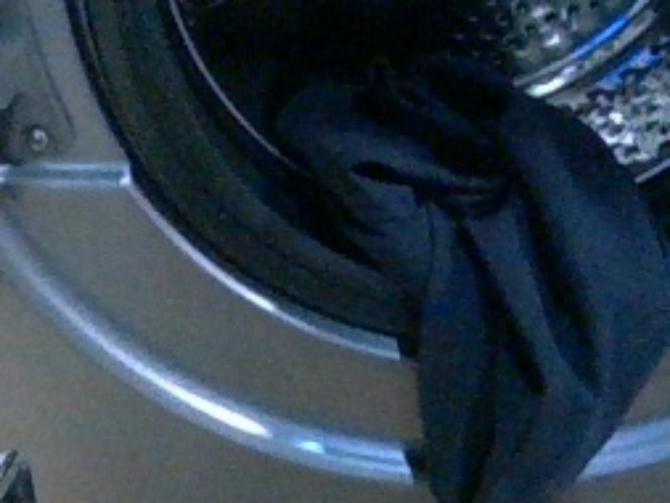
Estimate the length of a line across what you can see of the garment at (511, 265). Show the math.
Actual size ≈ 12.8 cm
Opposite edges: (408, 308), (647, 209)
Apparent size = sqrt((647 - 408)^2 + (308 - 209)^2) = 259 px
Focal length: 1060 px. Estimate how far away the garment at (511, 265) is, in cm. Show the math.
Distance from the camera = focal length * actual size / apparent size = 1060 * 12.8 / 259 = 52.4 cm
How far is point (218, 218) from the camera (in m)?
0.497
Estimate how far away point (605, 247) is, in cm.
50.6
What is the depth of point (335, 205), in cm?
54.7
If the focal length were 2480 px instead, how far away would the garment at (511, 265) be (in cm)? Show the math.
Distance from the camera = focal length * actual size / apparent size = 2480 * 12.8 / 259 = 122.6 cm
